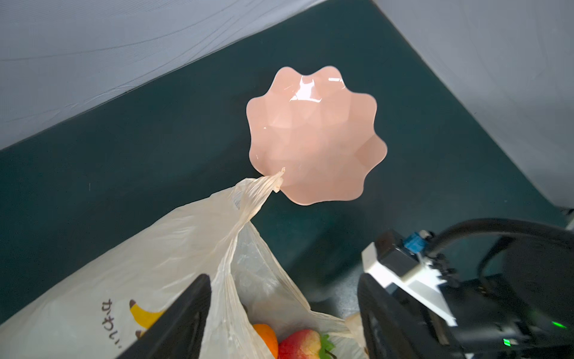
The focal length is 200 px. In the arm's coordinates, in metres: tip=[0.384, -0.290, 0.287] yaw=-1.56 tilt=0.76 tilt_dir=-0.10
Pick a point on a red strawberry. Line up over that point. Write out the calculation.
Red strawberry: at (303, 344)
Going straight down, the gripper lands at: (267, 254)
Error right in the image ≈ 0.052 m
Error up in the image ≈ -0.112 m
Image right, in the arm's axes = (cos(yaw), sin(yaw)) = (cos(-1.56), sin(-1.56)) = (0.011, -1.000)
Image up, in the arm's axes = (-sin(yaw), cos(yaw)) = (1.000, 0.011)
Move = error right × image right + error up × image up = 0.052 × (0.011, -1.000) + (-0.112) × (1.000, 0.011) = (-0.111, -0.053) m
Goal = tip + move = (0.384, -0.290) + (-0.111, -0.053) = (0.273, -0.343) m
Distance to move = √((-0.111)² + (-0.053)²) = 0.123 m
Lined up already (within 0.02 m)? 0.123 ≥ 0.02, so no
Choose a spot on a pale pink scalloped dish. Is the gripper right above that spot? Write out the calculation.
Pale pink scalloped dish: at (311, 121)
Going straight down, the gripper lands at: (267, 254)
Error right in the image ≈ 0.087 m
Error up in the image ≈ 0.236 m
Image right, in the arm's axes = (cos(yaw), sin(yaw)) = (cos(-1.56), sin(-1.56)) = (0.011, -1.000)
Image up, in the arm's axes = (-sin(yaw), cos(yaw)) = (1.000, 0.011)
Move = error right × image right + error up × image up = 0.087 × (0.011, -1.000) + 0.236 × (1.000, 0.011) = (0.237, -0.084) m
Goal = tip + move = (0.384, -0.290) + (0.237, -0.084) = (0.621, -0.374) m
Distance to move = √(0.237² + (-0.084)²) = 0.251 m
Lined up (within 0.02 m)? 0.251 ≥ 0.02, so no
